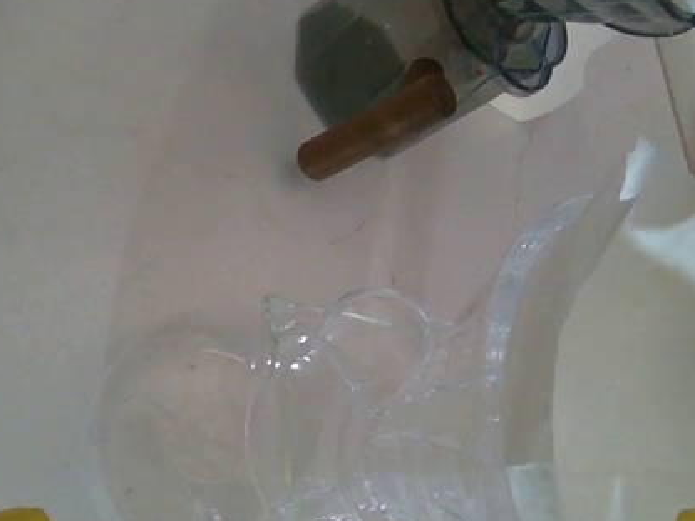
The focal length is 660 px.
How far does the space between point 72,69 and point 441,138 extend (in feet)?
0.726

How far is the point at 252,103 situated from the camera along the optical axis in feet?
1.067

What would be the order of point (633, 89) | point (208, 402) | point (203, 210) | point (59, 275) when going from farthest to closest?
point (633, 89)
point (203, 210)
point (208, 402)
point (59, 275)

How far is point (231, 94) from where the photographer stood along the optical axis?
1.044 ft

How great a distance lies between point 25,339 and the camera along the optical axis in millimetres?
234

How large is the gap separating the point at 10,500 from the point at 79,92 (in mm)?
157

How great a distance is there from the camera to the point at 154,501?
0.812ft

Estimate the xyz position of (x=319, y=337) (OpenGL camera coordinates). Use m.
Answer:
(-0.014, -0.037, -0.316)

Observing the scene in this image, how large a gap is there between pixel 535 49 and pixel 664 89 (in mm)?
437

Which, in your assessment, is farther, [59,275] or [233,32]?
[233,32]

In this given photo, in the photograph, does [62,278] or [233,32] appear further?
[233,32]

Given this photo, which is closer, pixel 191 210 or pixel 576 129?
pixel 191 210

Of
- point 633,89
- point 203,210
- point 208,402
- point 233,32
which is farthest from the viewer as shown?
point 633,89

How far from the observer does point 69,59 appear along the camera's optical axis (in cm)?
27.0

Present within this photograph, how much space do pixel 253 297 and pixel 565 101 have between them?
0.345 m

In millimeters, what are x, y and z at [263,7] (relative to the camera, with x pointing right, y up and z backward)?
(-43, 129, -344)

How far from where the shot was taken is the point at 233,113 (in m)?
0.316

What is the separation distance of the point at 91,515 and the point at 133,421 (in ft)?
0.119

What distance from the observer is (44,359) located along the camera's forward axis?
23.6cm

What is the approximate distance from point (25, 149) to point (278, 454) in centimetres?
16.1

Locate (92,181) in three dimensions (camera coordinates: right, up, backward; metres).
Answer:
(-0.101, 0.031, -0.264)

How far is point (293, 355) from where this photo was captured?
0.305 metres

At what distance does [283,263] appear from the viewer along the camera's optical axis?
0.314 meters
